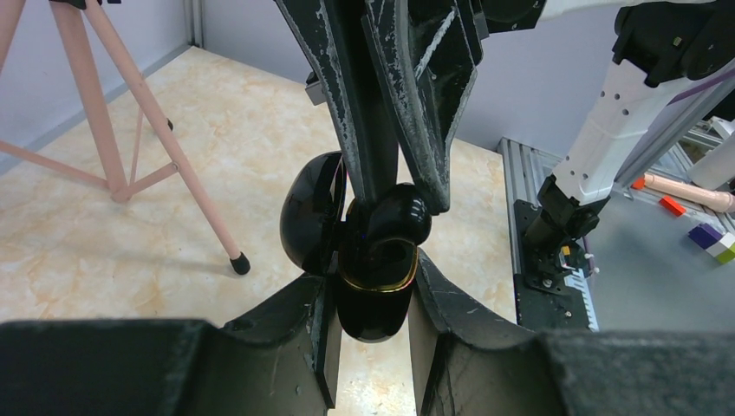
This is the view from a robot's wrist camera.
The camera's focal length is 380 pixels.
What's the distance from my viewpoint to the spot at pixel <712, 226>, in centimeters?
78.0 cm
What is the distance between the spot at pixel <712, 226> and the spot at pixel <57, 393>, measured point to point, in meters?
1.053 m
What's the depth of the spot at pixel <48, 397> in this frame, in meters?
0.031 m
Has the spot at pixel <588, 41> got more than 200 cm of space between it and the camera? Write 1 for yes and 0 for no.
0
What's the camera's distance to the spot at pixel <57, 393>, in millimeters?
31 mm
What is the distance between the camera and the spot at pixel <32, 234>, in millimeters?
429 mm
